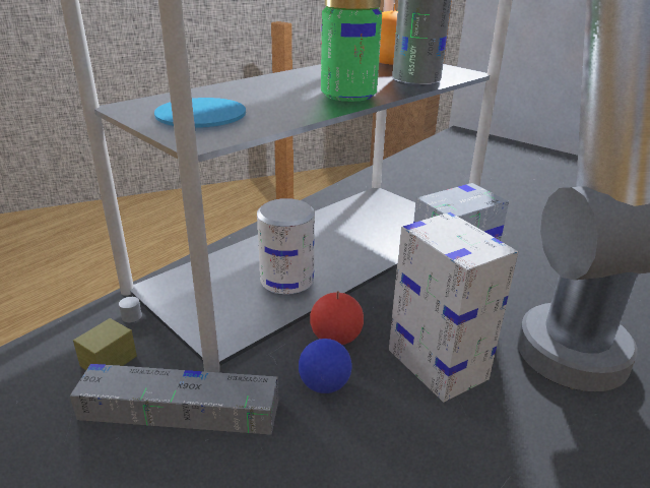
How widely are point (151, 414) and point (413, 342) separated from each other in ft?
0.916

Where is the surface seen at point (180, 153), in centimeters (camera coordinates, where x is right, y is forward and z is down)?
(-12.5, 47.1, -7.9)

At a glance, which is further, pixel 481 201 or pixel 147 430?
pixel 481 201

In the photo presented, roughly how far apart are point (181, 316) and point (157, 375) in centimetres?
13.6

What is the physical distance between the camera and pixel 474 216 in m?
0.625

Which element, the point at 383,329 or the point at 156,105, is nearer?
the point at 156,105

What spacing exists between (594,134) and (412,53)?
0.872 ft

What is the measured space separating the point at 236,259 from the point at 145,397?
0.991 feet

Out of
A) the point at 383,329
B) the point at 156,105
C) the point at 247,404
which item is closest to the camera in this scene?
the point at 247,404

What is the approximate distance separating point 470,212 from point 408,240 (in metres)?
0.109

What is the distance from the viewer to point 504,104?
4.200 ft

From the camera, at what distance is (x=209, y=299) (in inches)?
21.77

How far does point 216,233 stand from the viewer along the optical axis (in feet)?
8.921

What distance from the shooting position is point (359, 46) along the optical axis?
0.612m

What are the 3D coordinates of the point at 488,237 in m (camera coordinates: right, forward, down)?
(0.162, 0.542, -0.007)

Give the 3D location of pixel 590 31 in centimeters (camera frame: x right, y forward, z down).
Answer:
(25.0, 51.2, -20.1)

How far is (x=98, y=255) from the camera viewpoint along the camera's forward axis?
99.05 inches

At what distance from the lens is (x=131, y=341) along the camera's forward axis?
2.003 ft

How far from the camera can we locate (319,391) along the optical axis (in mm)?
563

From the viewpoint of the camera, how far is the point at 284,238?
676 millimetres

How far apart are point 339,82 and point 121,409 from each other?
16.64 inches

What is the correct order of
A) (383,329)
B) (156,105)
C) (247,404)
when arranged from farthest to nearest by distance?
(383,329) → (156,105) → (247,404)

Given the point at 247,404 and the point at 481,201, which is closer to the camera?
the point at 247,404
